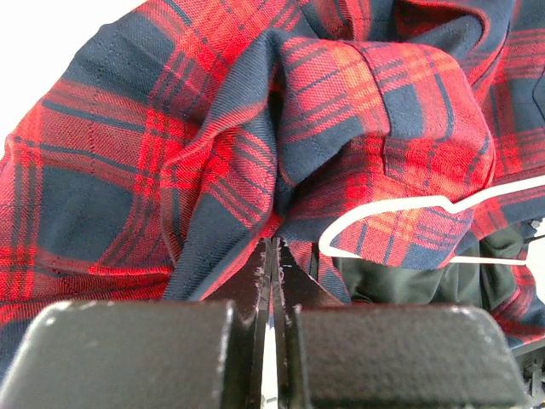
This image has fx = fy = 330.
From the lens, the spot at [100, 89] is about 14.5 cm away.
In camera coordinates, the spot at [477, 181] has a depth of 17.7 cm.
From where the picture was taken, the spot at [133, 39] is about 14.4 cm away.
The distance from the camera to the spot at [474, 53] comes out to 18.7 cm.
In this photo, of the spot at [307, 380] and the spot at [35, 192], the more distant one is the spot at [35, 192].
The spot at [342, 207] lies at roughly 16.2 cm from the camera.
